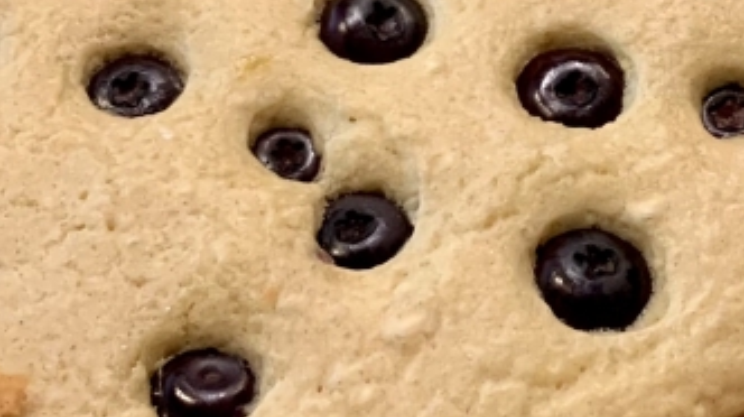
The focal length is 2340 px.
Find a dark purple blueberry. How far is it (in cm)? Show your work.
Pixel: (592, 279)
Endpoints: (538, 254), (646, 303)
Span in the image = √((646 − 538)² + (303 − 254)²) = 119 px
Real span ≈ 1.4 cm
Distance = focal length × real span / span in the image = 2340 × 1.4 / 119 = 27.5 cm
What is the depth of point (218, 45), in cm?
29.5
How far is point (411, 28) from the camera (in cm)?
29.9
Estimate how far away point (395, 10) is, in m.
0.300
